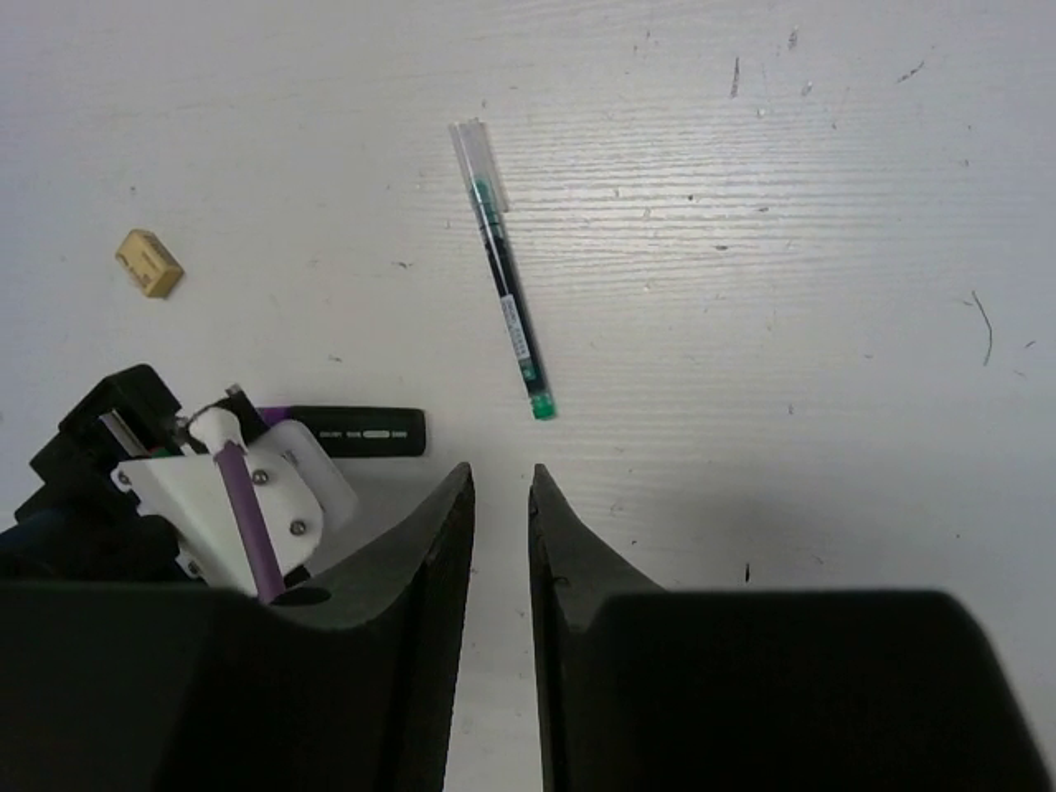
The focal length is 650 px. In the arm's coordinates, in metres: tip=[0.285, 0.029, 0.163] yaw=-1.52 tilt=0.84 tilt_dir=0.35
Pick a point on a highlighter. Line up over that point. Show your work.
Highlighter: at (357, 433)
Spot straight below the gripper: (622, 413)
Error right in the picture ≈ -0.130 m
Error up in the picture ≈ -0.014 m
Picture right, in the arm's axes = (cos(yaw), sin(yaw)) = (cos(-1.52), sin(-1.52)) = (0.051, -0.999)
Picture up, in the arm's axes = (-sin(yaw), cos(yaw)) = (0.999, 0.051)
Move = error right × picture right + error up × picture up = -0.130 × (0.051, -0.999) + (-0.014) × (0.999, 0.051) = (-0.021, 0.129) m
New position = tip + move = (0.285, 0.029) + (-0.021, 0.129) = (0.264, 0.158) m
Distance to move = √((-0.021)² + 0.129²) = 0.131 m
Lined up to begin with (within 0.02 m)? 0.131 ≥ 0.02, so no
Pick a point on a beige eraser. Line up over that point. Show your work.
Beige eraser: at (149, 263)
Spot straight below the gripper: (622, 413)
Error right in the picture ≈ -0.261 m
Error up in the picture ≈ 0.074 m
Picture right, in the arm's axes = (cos(yaw), sin(yaw)) = (cos(-1.52), sin(-1.52)) = (0.051, -0.999)
Picture up, in the arm's axes = (-sin(yaw), cos(yaw)) = (0.999, 0.051)
Move = error right × picture right + error up × picture up = -0.261 × (0.051, -0.999) + 0.074 × (0.999, 0.051) = (0.061, 0.265) m
New position = tip + move = (0.285, 0.029) + (0.061, 0.265) = (0.346, 0.294) m
Distance to move = √(0.061² + 0.265²) = 0.272 m
Lined up to begin with (within 0.02 m)? 0.272 ≥ 0.02, so no
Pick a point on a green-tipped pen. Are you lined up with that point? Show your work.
Green-tipped pen: at (504, 281)
Spot straight below the gripper: (622, 413)
Error right in the picture ≈ -0.053 m
Error up in the picture ≈ 0.059 m
Picture right, in the arm's axes = (cos(yaw), sin(yaw)) = (cos(-1.52), sin(-1.52)) = (0.051, -0.999)
Picture up, in the arm's axes = (-sin(yaw), cos(yaw)) = (0.999, 0.051)
Move = error right × picture right + error up × picture up = -0.053 × (0.051, -0.999) + 0.059 × (0.999, 0.051) = (0.056, 0.056) m
New position = tip + move = (0.285, 0.029) + (0.056, 0.056) = (0.341, 0.085) m
Distance to move = √(0.056² + 0.056²) = 0.079 m
Lined up (within 0.02 m)? 0.079 ≥ 0.02, so no
